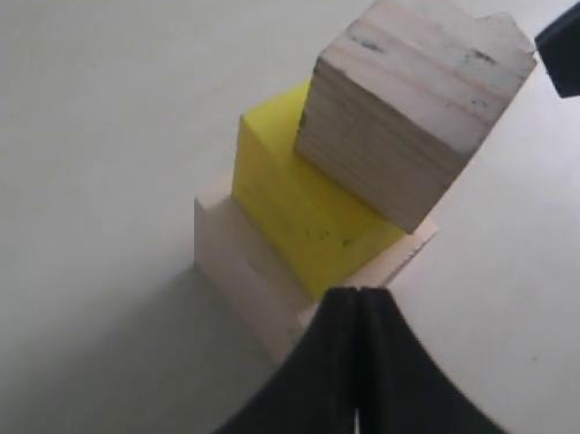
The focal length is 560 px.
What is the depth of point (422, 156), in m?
0.151
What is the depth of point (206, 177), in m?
0.332
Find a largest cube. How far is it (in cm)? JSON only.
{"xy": [414, 85], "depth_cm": 15.2}
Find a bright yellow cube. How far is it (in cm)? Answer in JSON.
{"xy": [322, 229], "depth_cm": 18.8}
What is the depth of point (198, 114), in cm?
35.2
